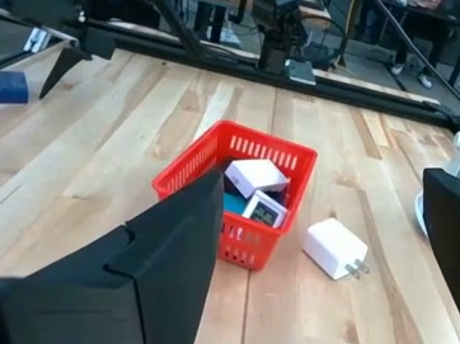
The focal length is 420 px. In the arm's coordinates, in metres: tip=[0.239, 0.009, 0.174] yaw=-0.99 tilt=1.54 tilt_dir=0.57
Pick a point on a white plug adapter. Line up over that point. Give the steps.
White plug adapter: pixel (336, 248)
Where the gripper would land: below the picture
Gap right in the picture ≈ 0.065 m
Gap up in the picture ≈ 0.192 m
Picture right, in the arm's axes = (cos(yaw), sin(yaw)) = (cos(-0.99), sin(-0.99)) = (0.549, -0.836)
Picture up, in the arm's axes = (-sin(yaw), cos(yaw)) = (0.836, 0.549)
Move = gap right × picture right + gap up × picture up = 0.065 × (0.549, -0.836) + 0.192 × (0.836, 0.549) = (0.196, 0.051) m
New position = tip + move = (0.239, 0.009) + (0.196, 0.051) = (0.435, 0.060) m
Distance to move = √(0.196² + 0.051²) = 0.203 m
Already lined up (within 0.02 m)? 0.203 ≥ 0.02, so no
